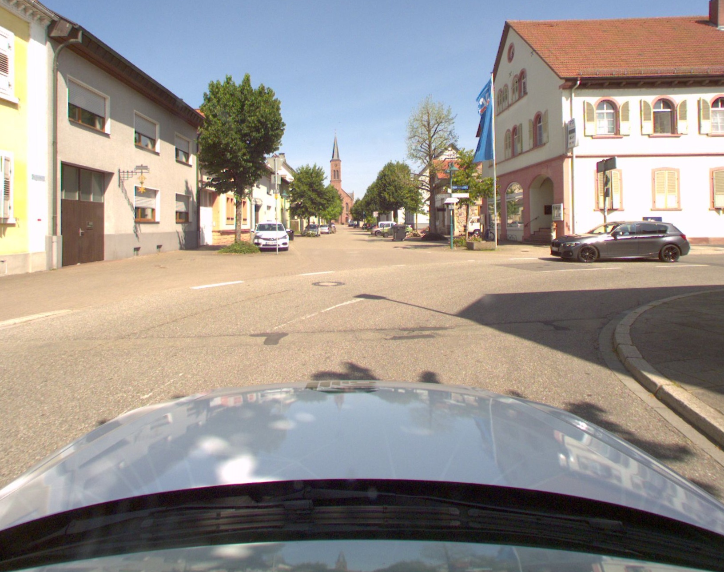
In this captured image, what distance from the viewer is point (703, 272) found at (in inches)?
487

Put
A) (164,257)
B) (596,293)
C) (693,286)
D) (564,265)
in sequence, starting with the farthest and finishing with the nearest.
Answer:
(164,257), (564,265), (693,286), (596,293)

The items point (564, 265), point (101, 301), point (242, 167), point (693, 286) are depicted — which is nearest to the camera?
point (101, 301)

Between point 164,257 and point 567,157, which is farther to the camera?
point 567,157

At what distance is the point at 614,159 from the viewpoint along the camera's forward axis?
21780mm

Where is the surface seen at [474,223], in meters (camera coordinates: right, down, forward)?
(10.77, -6.08, 42.01)

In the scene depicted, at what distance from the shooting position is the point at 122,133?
14945 millimetres

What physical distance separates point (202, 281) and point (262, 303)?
10.7 ft

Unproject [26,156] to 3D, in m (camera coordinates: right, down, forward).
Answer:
(-9.04, -3.39, 10.66)

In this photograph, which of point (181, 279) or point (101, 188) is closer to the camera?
point (181, 279)

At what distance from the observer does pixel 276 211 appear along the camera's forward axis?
48302 millimetres

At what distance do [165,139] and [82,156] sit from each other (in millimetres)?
6443

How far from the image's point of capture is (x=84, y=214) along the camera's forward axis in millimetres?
13676

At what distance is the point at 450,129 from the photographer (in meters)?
32.1

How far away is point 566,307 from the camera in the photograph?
7.48 m

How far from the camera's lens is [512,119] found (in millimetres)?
27864

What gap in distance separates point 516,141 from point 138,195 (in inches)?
910

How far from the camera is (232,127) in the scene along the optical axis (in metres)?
17.2

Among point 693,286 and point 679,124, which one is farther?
point 679,124

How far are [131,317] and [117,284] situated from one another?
12.5 ft

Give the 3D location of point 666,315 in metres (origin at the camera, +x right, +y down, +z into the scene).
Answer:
(4.25, 0.36, 6.49)

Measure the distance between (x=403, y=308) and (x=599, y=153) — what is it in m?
19.5

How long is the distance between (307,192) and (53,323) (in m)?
43.9
